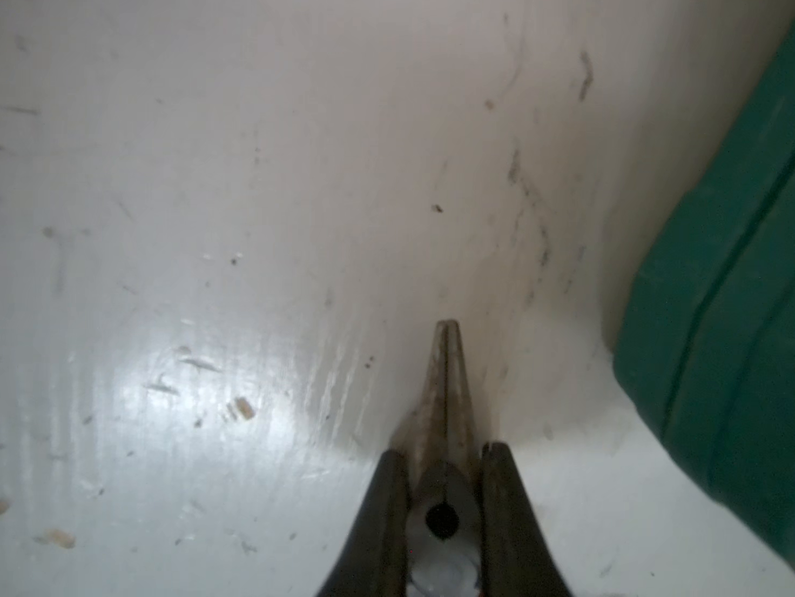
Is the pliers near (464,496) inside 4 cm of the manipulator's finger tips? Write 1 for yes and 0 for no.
1
